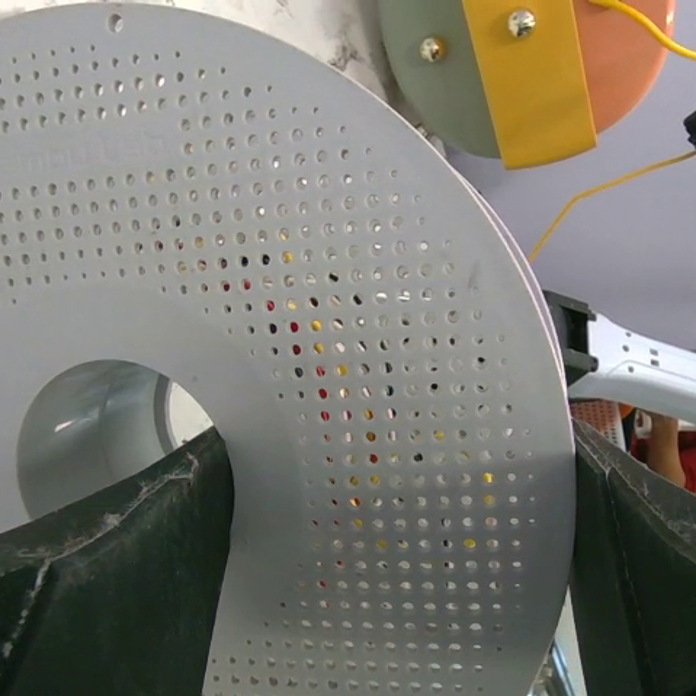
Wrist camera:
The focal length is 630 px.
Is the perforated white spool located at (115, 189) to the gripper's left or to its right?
left
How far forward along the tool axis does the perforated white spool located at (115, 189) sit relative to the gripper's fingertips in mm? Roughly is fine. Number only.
19
